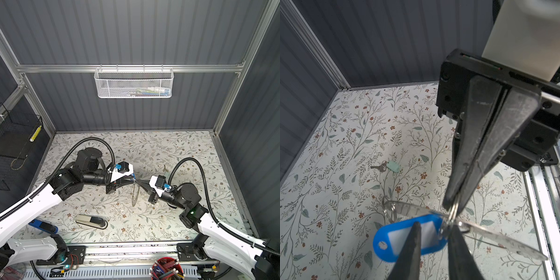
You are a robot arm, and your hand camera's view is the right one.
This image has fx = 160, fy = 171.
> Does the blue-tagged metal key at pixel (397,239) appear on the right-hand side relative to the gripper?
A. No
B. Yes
A
